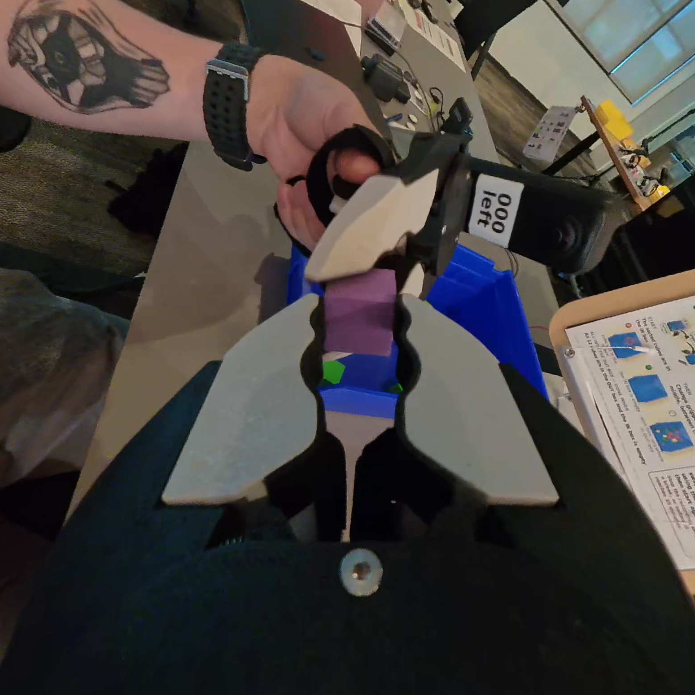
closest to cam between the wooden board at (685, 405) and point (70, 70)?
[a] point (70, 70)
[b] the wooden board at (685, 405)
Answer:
[a] point (70, 70)
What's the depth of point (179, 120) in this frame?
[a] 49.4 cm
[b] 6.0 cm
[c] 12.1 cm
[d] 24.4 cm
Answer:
[d] 24.4 cm
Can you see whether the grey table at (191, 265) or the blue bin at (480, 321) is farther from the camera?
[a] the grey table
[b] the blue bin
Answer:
[b] the blue bin
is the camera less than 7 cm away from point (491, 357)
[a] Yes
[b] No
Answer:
[b] No
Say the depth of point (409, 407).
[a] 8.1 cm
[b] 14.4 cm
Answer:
[a] 8.1 cm
